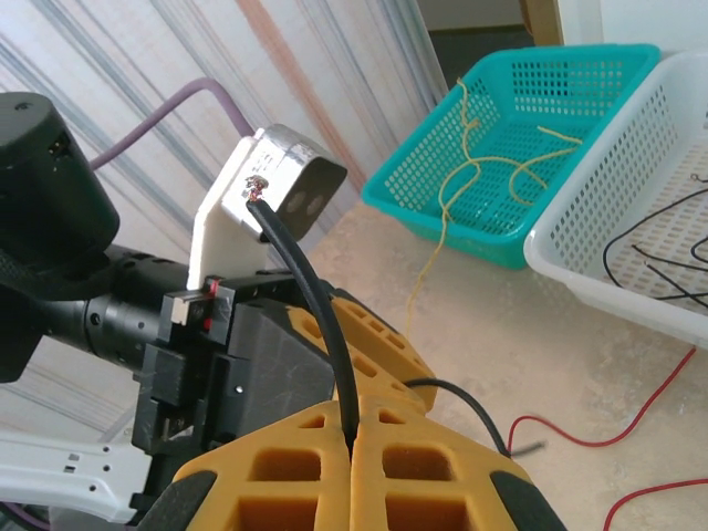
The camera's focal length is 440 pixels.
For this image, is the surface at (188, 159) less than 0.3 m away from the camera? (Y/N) N
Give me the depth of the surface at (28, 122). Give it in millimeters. 158 mm
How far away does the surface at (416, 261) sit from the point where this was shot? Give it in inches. 25.4 in
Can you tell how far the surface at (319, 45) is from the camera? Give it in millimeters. 736 mm
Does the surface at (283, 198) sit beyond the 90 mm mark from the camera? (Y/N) Y
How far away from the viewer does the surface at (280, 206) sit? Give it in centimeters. 16.6 cm
